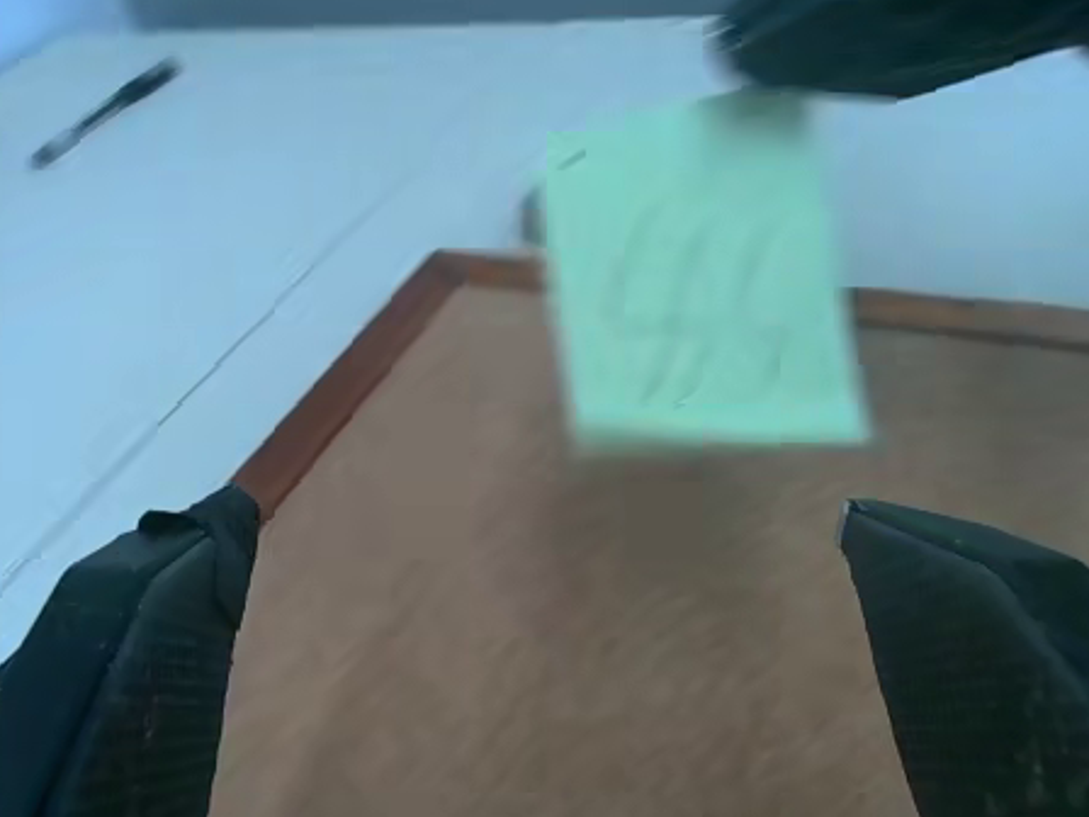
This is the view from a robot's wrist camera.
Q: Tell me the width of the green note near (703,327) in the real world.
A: To grasp the green note near (703,327), the gripper must open about 2.0 inches.
